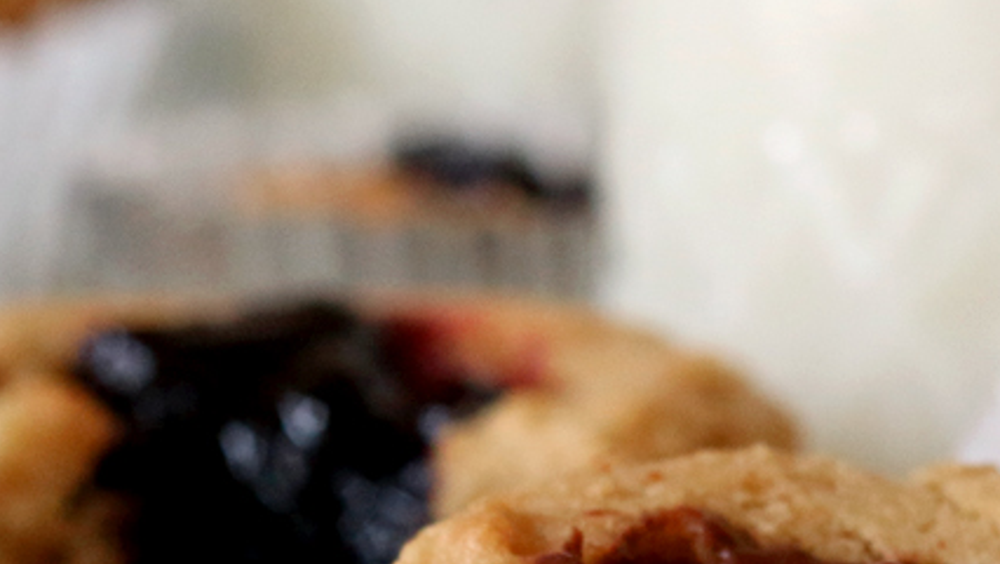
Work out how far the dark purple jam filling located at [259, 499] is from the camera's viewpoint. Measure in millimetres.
Roughly 211 mm

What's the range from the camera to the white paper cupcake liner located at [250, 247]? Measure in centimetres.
Roughly 30 cm

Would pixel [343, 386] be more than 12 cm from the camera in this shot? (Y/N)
Y

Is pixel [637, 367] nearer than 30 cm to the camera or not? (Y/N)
Y

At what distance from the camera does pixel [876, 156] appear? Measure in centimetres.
Roughly 23 cm

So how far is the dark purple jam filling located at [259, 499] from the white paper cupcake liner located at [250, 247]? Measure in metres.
Roughly 0.09 m

